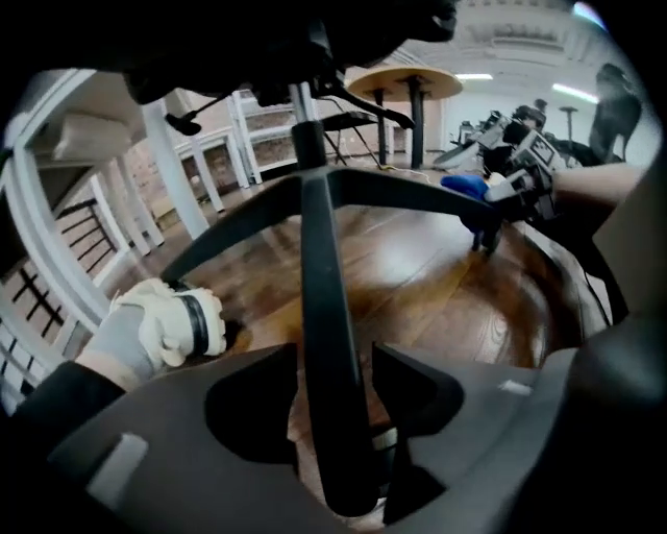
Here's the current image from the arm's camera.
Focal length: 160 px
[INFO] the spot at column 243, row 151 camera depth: 1704 mm.
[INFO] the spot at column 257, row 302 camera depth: 253 mm.
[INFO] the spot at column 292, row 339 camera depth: 195 mm.
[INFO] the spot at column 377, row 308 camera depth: 213 mm.
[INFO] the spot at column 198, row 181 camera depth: 1662 mm.
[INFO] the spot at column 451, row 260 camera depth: 259 mm.
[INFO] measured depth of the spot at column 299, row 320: 216 mm.
